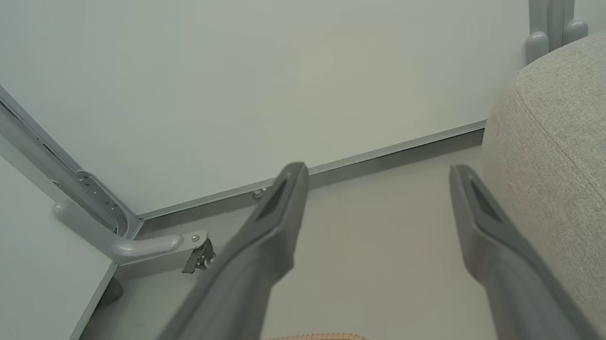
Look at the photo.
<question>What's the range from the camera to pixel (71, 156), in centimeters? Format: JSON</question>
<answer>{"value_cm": 83.8}</answer>
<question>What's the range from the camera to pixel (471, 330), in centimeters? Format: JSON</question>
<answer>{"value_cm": 49.4}</answer>
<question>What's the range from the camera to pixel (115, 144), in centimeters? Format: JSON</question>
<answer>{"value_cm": 81.0}</answer>
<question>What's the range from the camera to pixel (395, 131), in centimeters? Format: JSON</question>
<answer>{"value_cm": 72.1}</answer>
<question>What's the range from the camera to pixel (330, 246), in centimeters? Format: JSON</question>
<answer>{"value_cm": 72.4}</answer>
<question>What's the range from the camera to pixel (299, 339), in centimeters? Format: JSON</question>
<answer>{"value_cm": 44.7}</answer>
